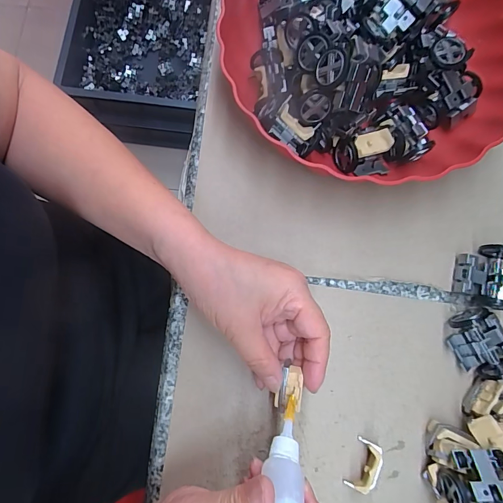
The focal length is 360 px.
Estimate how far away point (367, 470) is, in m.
0.255
